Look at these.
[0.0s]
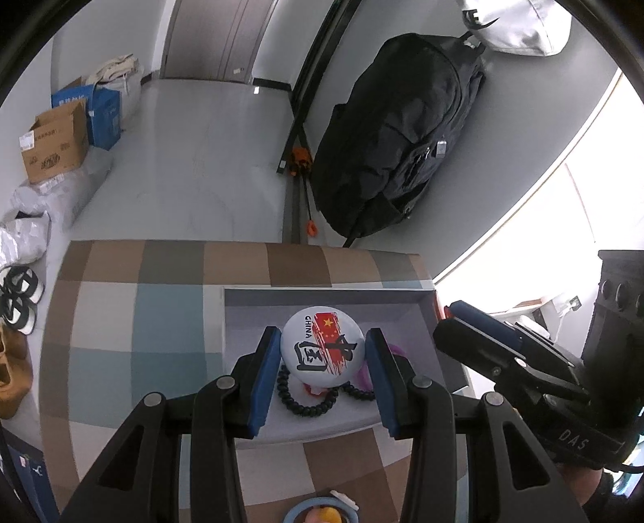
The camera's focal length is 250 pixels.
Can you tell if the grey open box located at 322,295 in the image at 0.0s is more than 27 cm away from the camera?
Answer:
No.
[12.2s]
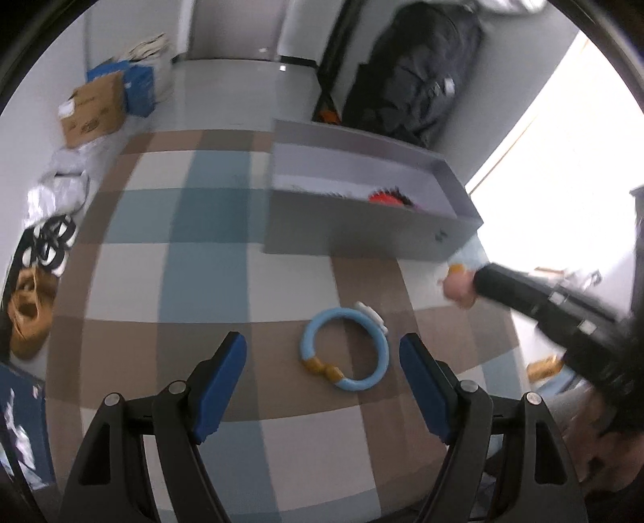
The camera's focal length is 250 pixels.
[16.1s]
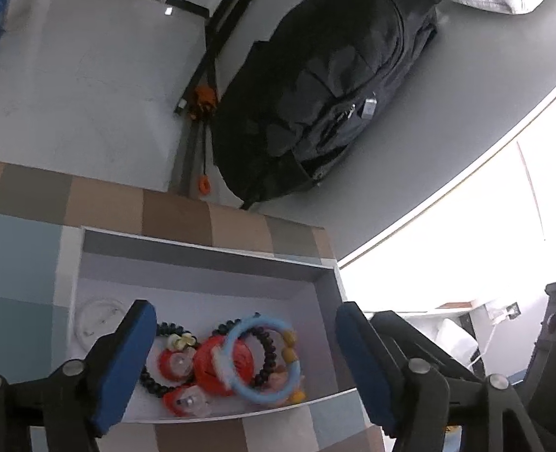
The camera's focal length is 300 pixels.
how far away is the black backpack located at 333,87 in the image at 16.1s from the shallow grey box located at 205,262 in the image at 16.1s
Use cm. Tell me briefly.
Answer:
roughly 29.6 cm
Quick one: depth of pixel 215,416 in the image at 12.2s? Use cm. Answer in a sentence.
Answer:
The depth is 6.9 cm.
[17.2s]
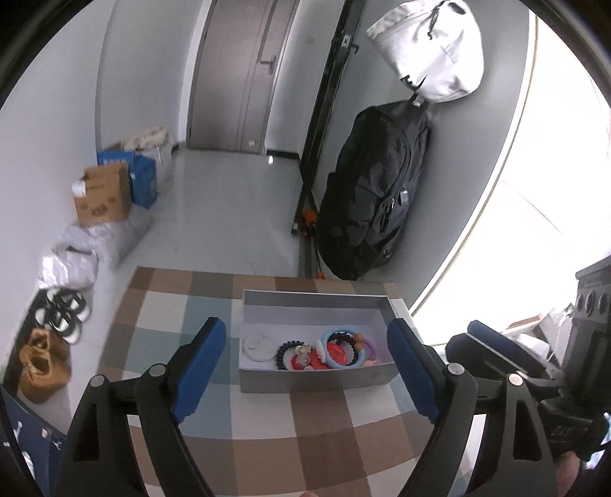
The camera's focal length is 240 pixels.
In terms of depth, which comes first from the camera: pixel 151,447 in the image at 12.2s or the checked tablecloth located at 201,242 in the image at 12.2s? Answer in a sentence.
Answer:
The nearer one is pixel 151,447 in the image at 12.2s.
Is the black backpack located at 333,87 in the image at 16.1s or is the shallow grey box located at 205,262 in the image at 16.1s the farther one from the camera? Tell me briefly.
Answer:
the black backpack
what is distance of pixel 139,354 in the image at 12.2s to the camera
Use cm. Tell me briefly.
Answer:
Maybe 11.9 cm.
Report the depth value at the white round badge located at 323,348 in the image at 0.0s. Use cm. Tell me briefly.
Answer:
11.1 cm, roughly.
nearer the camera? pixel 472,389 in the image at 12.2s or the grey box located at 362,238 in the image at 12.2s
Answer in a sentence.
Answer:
That would be pixel 472,389 in the image at 12.2s.
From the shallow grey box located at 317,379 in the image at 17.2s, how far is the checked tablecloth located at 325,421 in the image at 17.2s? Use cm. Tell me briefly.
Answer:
About 5.7 cm.
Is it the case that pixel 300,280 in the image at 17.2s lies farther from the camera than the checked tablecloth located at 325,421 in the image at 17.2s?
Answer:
Yes.
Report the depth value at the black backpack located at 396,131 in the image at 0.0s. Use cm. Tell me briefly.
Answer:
Close to 33.7 cm.
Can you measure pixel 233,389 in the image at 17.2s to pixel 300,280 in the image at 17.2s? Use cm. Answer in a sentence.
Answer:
I get 20.0 cm.
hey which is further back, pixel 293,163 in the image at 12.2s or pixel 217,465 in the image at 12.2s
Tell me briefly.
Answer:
Probably pixel 293,163 in the image at 12.2s.
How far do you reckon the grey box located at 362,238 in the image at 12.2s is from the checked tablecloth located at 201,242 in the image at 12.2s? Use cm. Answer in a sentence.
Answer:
My estimate is 12.0 cm.
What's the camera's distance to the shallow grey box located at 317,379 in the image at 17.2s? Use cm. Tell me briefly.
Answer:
Depth: 20.5 cm.
